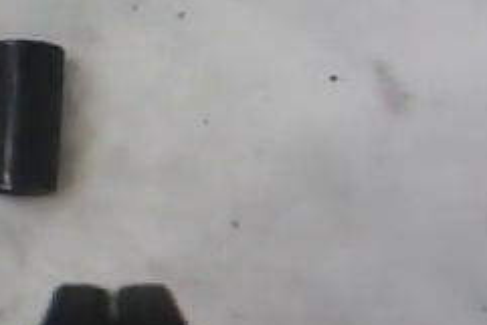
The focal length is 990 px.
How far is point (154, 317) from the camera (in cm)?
10.5
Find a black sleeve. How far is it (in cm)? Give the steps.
Location: (17, 114)
Endpoints: (16, 196), (29, 41)
Apparent size = √((29 - 16)² + (196 - 41)²) = 156 px
True size ≈ 3.2 cm
Depth = focal length × true size / apparent size = 990 × 3.2 / 156 = 20.3 cm
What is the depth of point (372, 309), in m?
0.21
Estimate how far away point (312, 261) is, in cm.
21.1
